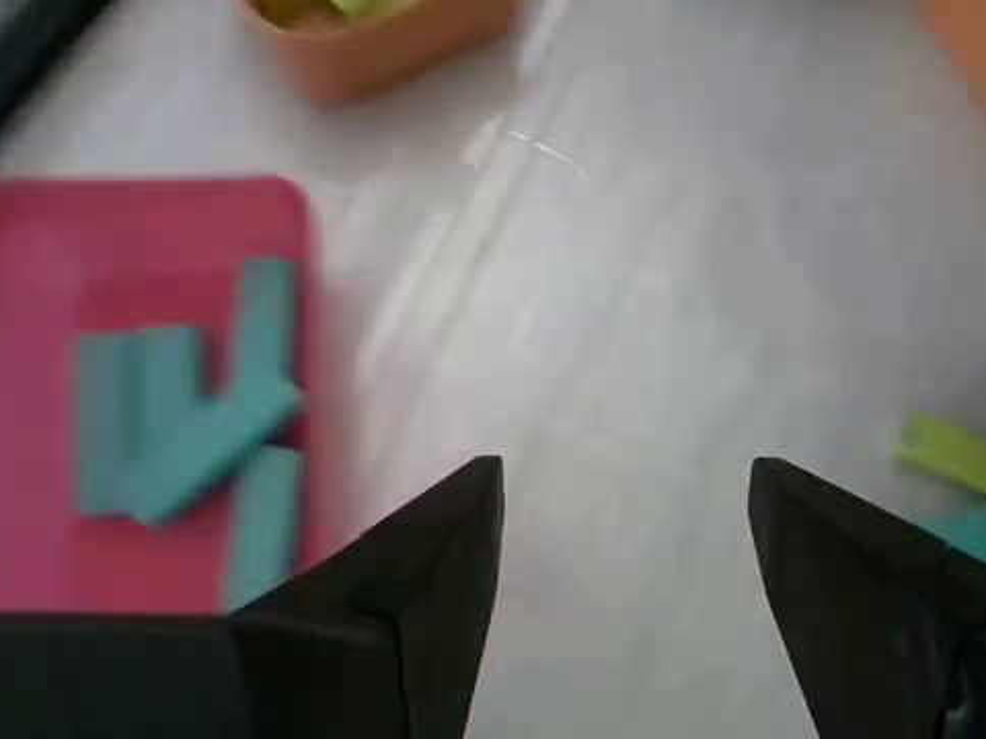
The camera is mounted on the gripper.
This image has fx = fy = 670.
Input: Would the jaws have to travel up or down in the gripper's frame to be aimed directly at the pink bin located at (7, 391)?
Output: Down
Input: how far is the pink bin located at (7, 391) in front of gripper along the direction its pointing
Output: 0.140 m
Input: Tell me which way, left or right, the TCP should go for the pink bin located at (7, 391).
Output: Left
